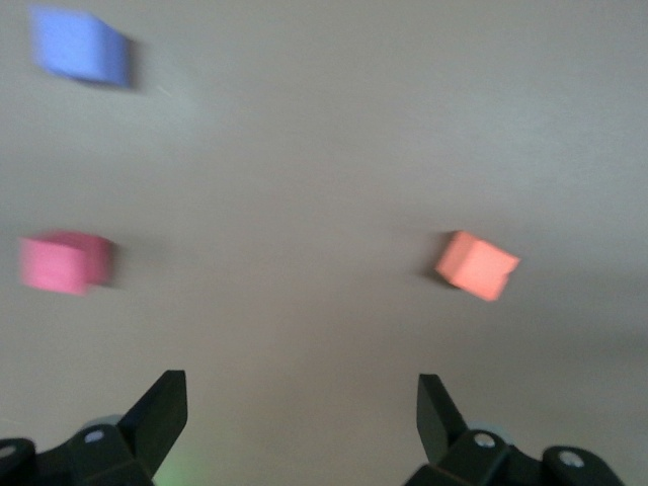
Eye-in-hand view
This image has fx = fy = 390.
What is the remaining forward travel for the fingers to reach the pinkish-red cube at (65, 262)? Use mm.
Answer: 302
What's the approach-axis offset to the purple-blue cube at (81, 46) from the fingertips? Use mm.
Answer: 266
The purple-blue cube at (81, 46) — left of the gripper or not? (yes/no)
Answer: Yes.
Gripper-frame vertical error to the pinkish-red cube at (65, 262)? Use mm.
Answer: 17 up
Left or right: where is the pinkish-red cube at (65, 262) relative to the jaws?
Answer: left
